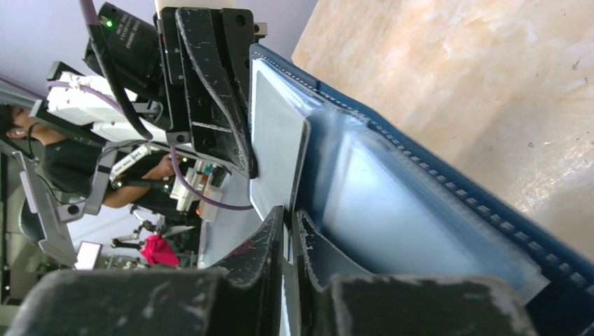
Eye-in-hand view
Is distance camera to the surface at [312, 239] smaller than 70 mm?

Nope

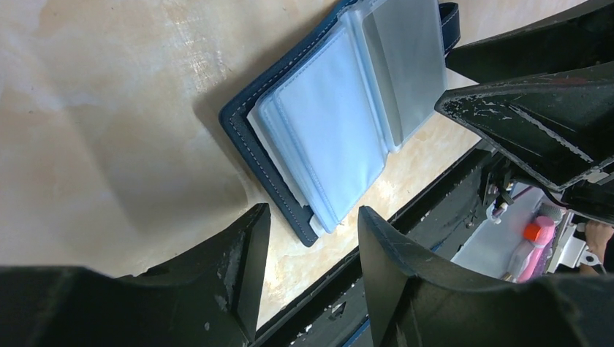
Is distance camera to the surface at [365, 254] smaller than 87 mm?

Nope

